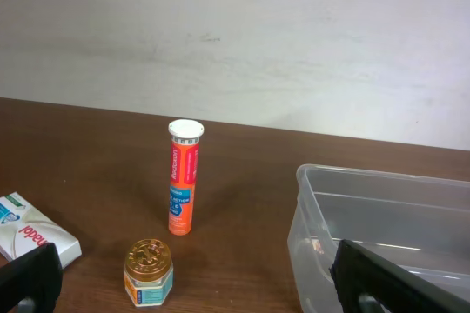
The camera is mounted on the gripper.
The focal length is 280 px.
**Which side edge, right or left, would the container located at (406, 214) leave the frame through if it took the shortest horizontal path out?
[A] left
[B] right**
[B] right

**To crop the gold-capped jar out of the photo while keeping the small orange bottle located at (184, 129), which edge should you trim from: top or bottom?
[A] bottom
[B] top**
[A] bottom

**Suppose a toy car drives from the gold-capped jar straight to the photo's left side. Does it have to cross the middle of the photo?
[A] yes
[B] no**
[B] no

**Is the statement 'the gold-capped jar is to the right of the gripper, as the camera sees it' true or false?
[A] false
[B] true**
[A] false

